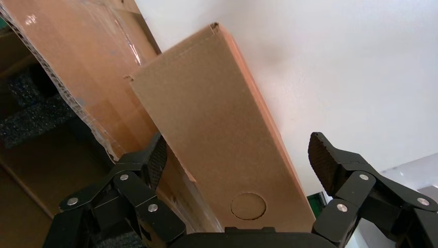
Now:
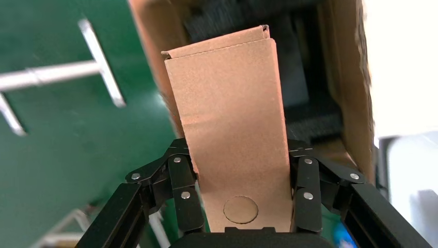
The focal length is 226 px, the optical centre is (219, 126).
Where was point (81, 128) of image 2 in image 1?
out of view
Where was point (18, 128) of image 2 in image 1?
out of view
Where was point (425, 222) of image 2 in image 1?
out of view
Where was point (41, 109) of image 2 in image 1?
out of view
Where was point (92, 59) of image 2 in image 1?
out of view
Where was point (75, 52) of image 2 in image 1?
out of view
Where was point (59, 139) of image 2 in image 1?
out of view
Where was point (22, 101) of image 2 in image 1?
out of view
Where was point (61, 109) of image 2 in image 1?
out of view
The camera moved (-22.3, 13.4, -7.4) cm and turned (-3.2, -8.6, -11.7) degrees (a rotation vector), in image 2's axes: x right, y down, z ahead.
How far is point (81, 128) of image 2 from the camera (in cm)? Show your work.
In image 1: out of view, so can't triangulate
Depth by eye ≈ 178.6 cm
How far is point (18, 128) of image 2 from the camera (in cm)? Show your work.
In image 1: out of view, so can't triangulate
Depth by eye ≈ 192.2 cm
